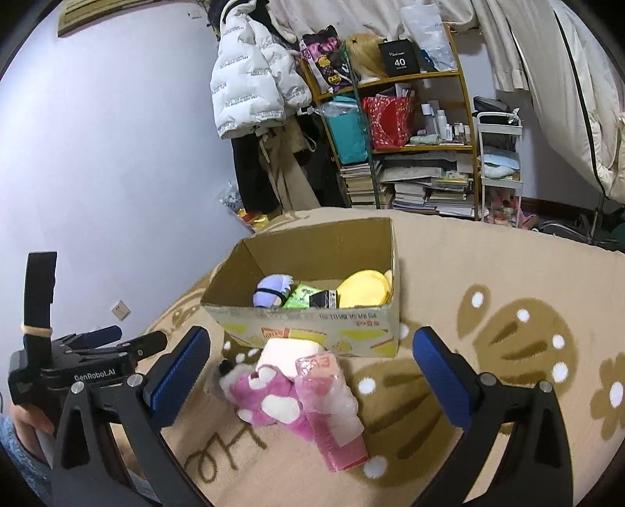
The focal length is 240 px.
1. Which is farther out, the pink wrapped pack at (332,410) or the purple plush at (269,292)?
purple plush
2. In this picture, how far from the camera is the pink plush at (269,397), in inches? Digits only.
8.9
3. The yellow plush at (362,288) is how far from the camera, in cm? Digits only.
30.1
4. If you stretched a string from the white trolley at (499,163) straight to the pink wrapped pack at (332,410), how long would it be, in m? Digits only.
1.028
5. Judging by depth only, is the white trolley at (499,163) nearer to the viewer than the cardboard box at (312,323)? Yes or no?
No
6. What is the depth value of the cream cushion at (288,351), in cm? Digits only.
26.4
